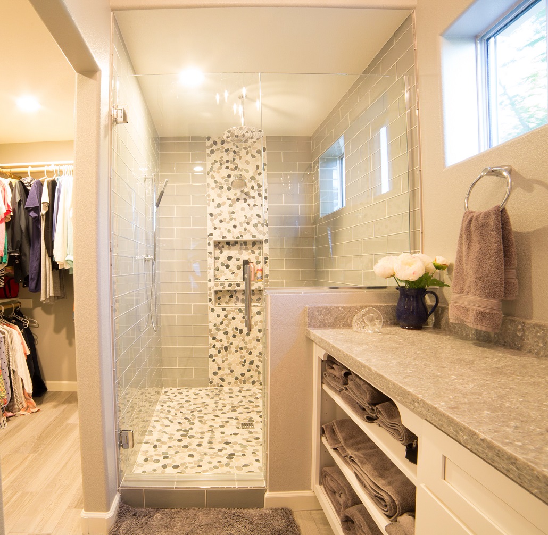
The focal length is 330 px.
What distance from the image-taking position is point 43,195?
2.77 m

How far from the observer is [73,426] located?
2535 millimetres

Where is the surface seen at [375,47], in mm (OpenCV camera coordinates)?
(615, -1337, 2008)

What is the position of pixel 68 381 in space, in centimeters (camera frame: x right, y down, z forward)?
(-205, 114, 330)

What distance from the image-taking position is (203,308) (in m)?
2.14

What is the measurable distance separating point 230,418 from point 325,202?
161 centimetres

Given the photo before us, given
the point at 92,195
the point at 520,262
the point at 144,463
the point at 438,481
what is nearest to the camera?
the point at 438,481

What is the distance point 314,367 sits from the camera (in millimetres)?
1578

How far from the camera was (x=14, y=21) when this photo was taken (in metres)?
1.65

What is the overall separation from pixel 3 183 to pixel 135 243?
5.61 feet

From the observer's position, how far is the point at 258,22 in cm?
177

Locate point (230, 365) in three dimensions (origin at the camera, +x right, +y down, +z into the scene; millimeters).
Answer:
(-297, 669, 2270)

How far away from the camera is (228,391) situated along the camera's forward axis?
232 centimetres

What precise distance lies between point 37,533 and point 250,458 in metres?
1.02

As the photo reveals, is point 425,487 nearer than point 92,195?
Yes

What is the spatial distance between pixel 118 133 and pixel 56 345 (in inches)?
101

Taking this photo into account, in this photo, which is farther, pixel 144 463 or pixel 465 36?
pixel 144 463

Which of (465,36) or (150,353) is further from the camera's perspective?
(150,353)

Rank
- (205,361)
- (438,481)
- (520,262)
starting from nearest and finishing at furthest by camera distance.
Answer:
(438,481), (520,262), (205,361)

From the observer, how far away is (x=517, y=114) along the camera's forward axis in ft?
4.25

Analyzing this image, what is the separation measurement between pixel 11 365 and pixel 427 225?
10.8ft

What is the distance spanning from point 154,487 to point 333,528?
0.89 metres

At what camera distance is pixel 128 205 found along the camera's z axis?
6.02 feet
